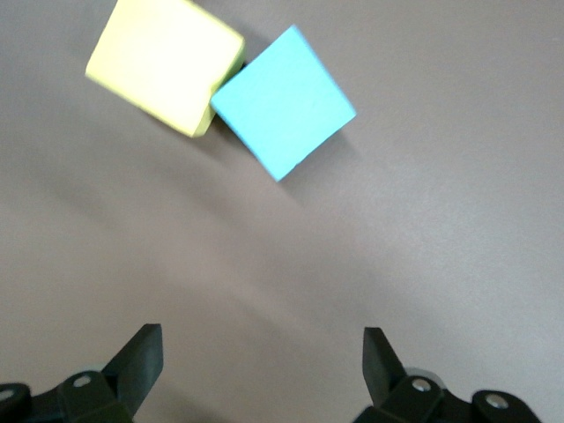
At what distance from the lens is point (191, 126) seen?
0.616 ft

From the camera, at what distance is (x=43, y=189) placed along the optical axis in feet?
0.806

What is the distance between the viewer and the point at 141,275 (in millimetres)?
269

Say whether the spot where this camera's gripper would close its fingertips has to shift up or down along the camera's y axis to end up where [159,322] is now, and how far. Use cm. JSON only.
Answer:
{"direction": "down", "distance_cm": 2.6}

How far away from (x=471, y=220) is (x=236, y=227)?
0.193 meters

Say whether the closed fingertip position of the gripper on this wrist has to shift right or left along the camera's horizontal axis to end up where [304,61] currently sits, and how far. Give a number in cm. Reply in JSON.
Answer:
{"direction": "right", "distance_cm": 2.1}

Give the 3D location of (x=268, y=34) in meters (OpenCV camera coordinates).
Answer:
(-0.011, -0.124, 0.233)

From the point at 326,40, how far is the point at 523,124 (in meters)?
0.168

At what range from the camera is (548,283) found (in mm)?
305

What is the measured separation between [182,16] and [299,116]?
3.08 inches

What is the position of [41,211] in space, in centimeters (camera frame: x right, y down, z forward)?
(-17.9, -0.3, 25.0)

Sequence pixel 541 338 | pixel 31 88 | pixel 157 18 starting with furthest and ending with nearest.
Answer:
pixel 541 338, pixel 31 88, pixel 157 18

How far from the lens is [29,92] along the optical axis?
0.752 feet

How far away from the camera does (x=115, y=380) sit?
11.3 cm

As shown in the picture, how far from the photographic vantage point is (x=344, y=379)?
1.026 feet

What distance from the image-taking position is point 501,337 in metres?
0.316

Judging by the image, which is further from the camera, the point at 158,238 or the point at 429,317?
the point at 429,317

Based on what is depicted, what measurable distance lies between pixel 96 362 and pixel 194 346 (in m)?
0.083

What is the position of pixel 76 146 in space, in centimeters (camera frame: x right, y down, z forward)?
(-14.8, -4.9, 24.0)

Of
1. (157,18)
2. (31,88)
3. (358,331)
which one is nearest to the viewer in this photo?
(157,18)

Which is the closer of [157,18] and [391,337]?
[157,18]

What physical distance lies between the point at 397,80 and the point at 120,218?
0.230 m

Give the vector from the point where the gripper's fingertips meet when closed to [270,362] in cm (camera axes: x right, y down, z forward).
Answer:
(-0.3, 6.8, 13.6)

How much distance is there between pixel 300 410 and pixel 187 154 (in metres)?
0.252

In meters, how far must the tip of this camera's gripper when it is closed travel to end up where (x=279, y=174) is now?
0.092

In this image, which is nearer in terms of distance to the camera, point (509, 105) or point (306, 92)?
point (306, 92)

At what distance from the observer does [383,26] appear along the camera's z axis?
23.8 cm
